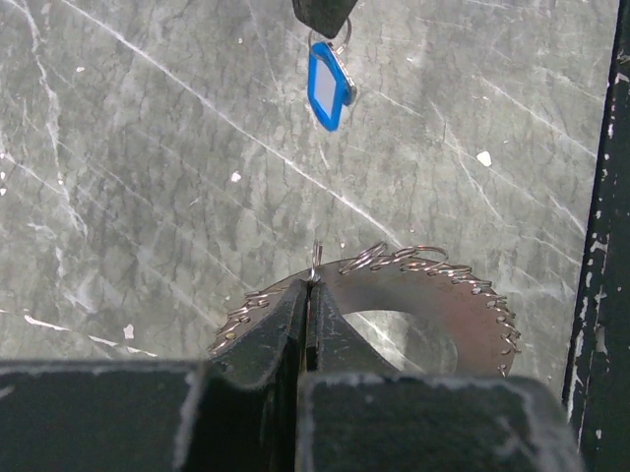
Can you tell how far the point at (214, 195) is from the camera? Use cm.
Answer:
Approximately 26.8 centimeters
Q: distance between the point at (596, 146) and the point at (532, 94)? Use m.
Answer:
Approximately 0.054 meters
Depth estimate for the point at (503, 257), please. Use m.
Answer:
Approximately 0.258 meters
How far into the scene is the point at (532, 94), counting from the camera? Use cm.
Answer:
Approximately 28.1 centimeters
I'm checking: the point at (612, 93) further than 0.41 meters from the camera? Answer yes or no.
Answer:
No
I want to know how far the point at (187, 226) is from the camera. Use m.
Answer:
Approximately 0.264 meters
